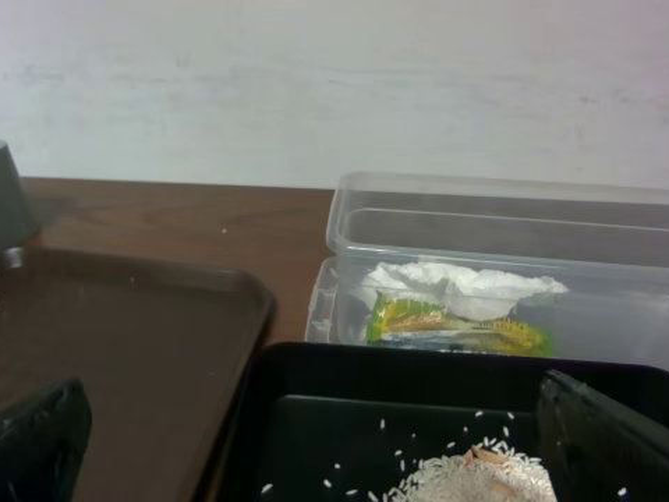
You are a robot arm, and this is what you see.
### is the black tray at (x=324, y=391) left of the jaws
No.

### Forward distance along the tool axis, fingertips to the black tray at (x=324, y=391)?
Around 0.167 m to go.

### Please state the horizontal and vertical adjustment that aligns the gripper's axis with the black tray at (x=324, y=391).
It's 0.013 m right and 0.144 m down.

